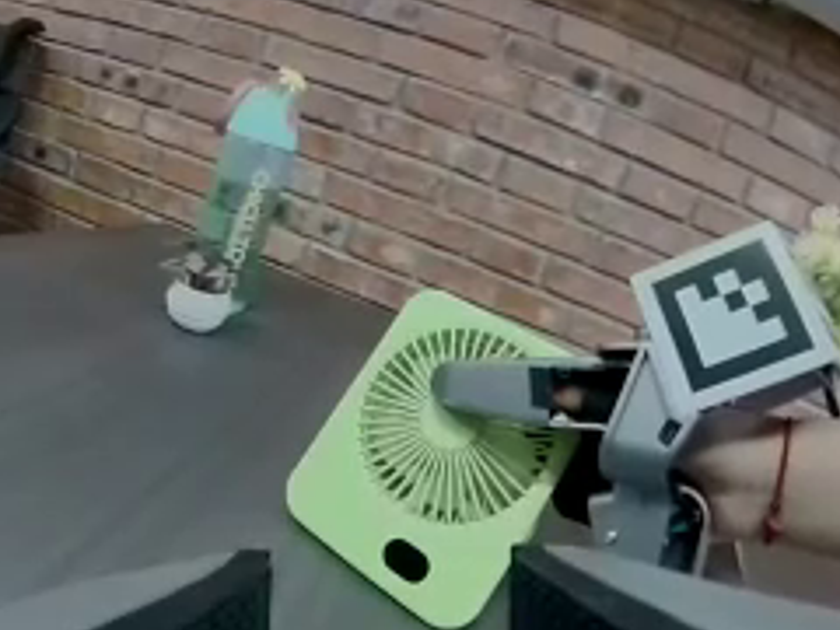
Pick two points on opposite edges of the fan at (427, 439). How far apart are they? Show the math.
True size ≈ 13.6 cm
Opposite edges: (346, 387), (540, 513)
Apparent size = √((540 − 346)² + (513 − 387)²) = 231 px
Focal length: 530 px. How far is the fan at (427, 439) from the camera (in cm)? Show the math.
Depth = focal length × true size ÷ apparent size = 530 × 13.6 ÷ 231 = 31.2 cm
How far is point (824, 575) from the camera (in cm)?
43.5
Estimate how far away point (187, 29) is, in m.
0.818
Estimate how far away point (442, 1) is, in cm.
75.8
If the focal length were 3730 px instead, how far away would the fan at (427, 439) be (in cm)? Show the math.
Depth = focal length × true size ÷ apparent size = 3730 × 13.6 ÷ 231 = 219.6 cm
